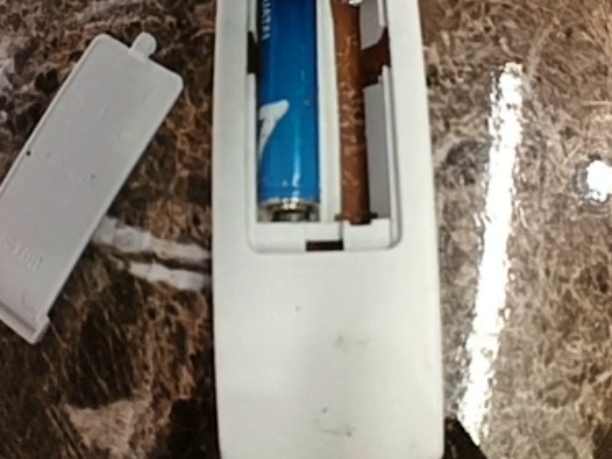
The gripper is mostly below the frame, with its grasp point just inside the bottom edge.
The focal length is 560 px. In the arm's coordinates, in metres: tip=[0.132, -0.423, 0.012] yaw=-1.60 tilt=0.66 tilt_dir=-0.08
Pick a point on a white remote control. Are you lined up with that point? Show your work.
White remote control: pixel (328, 376)
Going straight down, the gripper lands at: (334, 446)
Gap right in the image ≈ -0.001 m
Gap up in the image ≈ 0.016 m
Image right, in the arm's axes = (cos(yaw), sin(yaw)) = (cos(-1.60), sin(-1.60)) = (-0.029, -1.000)
Image up, in the arm's axes = (-sin(yaw), cos(yaw)) = (1.000, -0.029)
Move = gap right · image right + gap up · image up = -0.001 · (-0.029, -1.000) + 0.016 · (1.000, -0.029) = (0.016, 0.001) m
Target = tip + move = (0.132, -0.423) + (0.016, 0.001) = (0.148, -0.422) m
Distance to move = √(0.016² + 0.001²) = 0.016 m
Lined up (within 0.02 m)? 0.016 < 0.02, so yes
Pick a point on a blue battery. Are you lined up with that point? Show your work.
Blue battery: pixel (291, 104)
Going straight down, the gripper lands at: (334, 446)
Gap right in the image ≈ -0.008 m
Gap up in the image ≈ 0.059 m
Image right, in the arm's axes = (cos(yaw), sin(yaw)) = (cos(-1.60), sin(-1.60)) = (-0.029, -1.000)
Image up, in the arm's axes = (-sin(yaw), cos(yaw)) = (1.000, -0.029)
Move = gap right · image right + gap up · image up = -0.008 · (-0.029, -1.000) + 0.059 · (1.000, -0.029) = (0.059, 0.006) m
Target = tip + move = (0.132, -0.423) + (0.059, 0.006) = (0.191, -0.417) m
Distance to move = √(0.059² + 0.006²) = 0.059 m
Lined up (within 0.02 m)? 0.059 ≥ 0.02, so no
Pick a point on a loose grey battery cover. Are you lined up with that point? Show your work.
Loose grey battery cover: pixel (66, 181)
Going straight down, the gripper lands at: (334, 446)
Gap right in the image ≈ -0.053 m
Gap up in the image ≈ 0.049 m
Image right, in the arm's axes = (cos(yaw), sin(yaw)) = (cos(-1.60), sin(-1.60)) = (-0.029, -1.000)
Image up, in the arm's axes = (-sin(yaw), cos(yaw)) = (1.000, -0.029)
Move = gap right · image right + gap up · image up = -0.053 · (-0.029, -1.000) + 0.049 · (1.000, -0.029) = (0.051, 0.052) m
Target = tip + move = (0.132, -0.423) + (0.051, 0.052) = (0.183, -0.371) m
Distance to move = √(0.051² + 0.052²) = 0.073 m
Lined up (within 0.02 m)? 0.073 ≥ 0.02, so no
